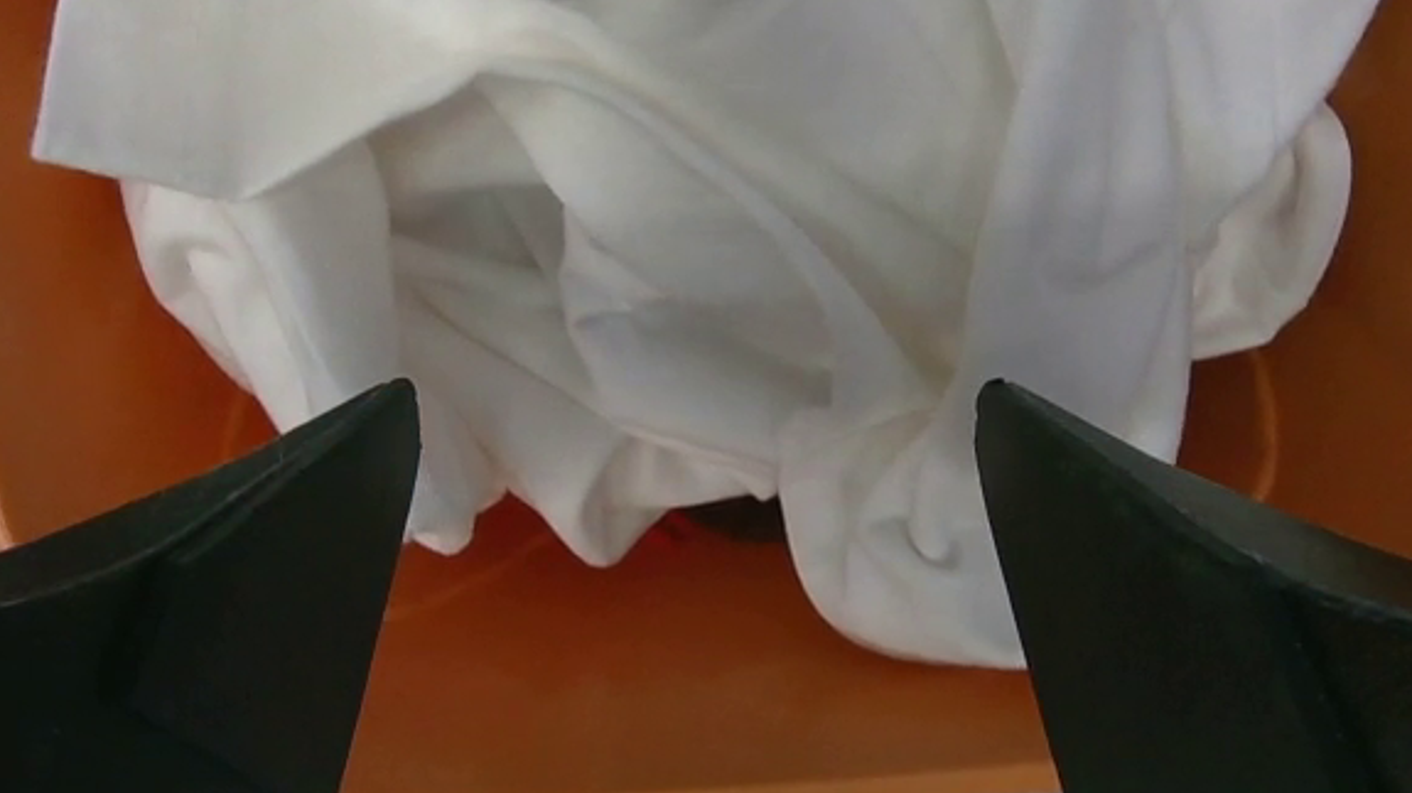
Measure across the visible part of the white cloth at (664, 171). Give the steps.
Physical span ≈ 21.6 cm
Opposite edges: (94, 171), (1346, 171)
Apparent span = 1346 - 94 = 1252 px
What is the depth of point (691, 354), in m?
0.202
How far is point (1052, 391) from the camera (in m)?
0.170
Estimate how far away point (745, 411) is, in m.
0.206
